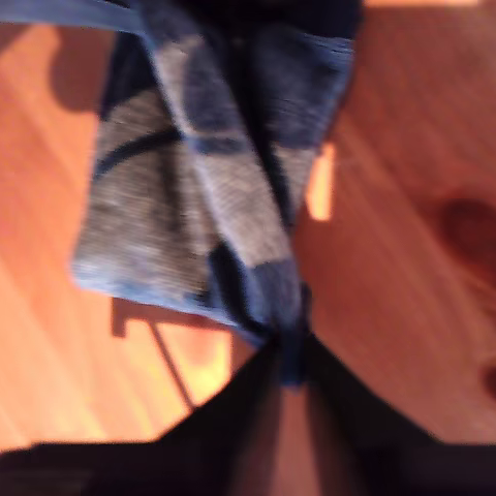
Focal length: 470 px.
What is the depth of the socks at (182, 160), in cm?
14.3
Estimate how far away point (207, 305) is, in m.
0.135
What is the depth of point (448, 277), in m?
0.141
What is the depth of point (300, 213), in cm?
15.1
